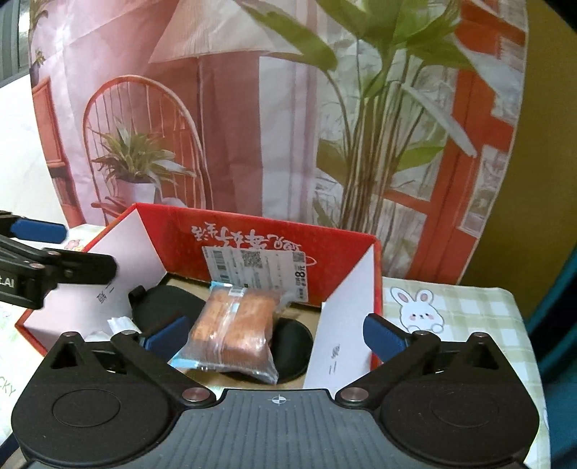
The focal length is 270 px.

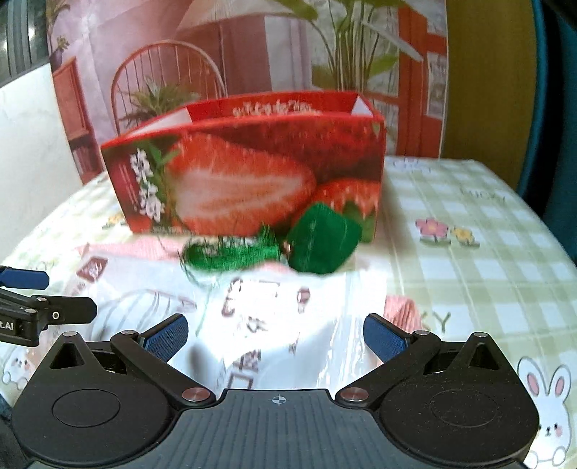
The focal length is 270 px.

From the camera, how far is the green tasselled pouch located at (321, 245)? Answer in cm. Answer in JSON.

{"estimate_cm": 21}

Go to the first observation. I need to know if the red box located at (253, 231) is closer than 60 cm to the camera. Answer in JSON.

{"estimate": true}

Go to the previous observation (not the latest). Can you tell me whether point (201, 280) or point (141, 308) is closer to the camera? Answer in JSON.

{"estimate": "point (141, 308)"}

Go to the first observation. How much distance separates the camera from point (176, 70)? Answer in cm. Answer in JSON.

{"estimate_cm": 37}

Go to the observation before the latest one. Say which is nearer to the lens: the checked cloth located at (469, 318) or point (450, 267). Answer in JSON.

{"estimate": "checked cloth located at (469, 318)"}

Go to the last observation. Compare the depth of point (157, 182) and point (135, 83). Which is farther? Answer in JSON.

{"estimate": "point (135, 83)"}

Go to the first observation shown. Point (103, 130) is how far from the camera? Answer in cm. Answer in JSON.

{"estimate_cm": 49}

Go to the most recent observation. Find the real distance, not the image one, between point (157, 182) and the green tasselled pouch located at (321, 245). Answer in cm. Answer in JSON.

{"estimate_cm": 19}

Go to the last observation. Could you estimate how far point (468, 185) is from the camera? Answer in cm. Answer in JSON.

{"estimate_cm": 36}

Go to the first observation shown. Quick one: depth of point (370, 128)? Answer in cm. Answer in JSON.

{"estimate_cm": 33}

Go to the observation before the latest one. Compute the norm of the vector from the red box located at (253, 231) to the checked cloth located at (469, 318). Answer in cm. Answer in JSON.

{"estimate_cm": 34}

